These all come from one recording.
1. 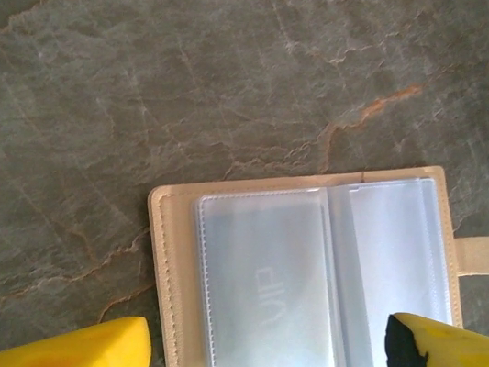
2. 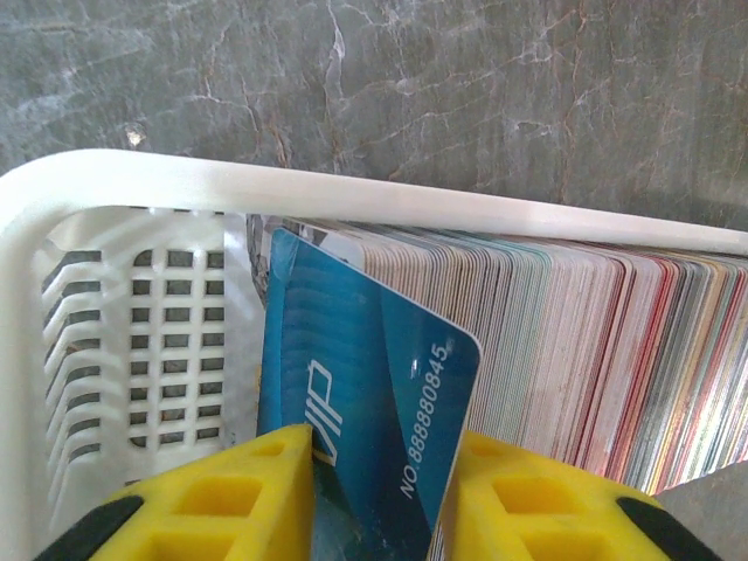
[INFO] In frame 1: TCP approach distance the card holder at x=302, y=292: 4.2 cm
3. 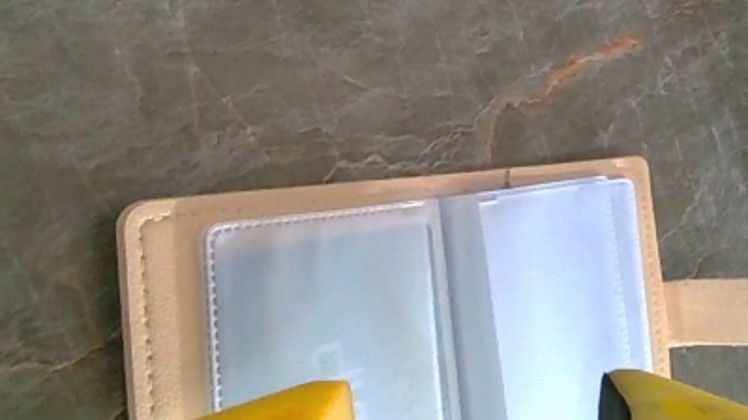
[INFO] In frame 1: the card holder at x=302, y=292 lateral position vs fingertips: right 1.4 cm
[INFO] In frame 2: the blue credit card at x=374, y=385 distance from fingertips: 2.5 cm
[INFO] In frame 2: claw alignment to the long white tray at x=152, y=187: left 3.6 cm and up 5.4 cm
